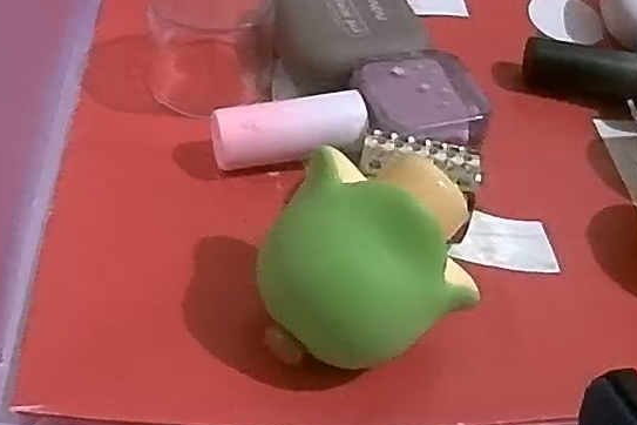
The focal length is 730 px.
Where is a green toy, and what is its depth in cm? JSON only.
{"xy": [358, 272], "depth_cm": 13.8}
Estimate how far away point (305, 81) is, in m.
0.212
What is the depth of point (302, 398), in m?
0.151
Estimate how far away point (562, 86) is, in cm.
23.3
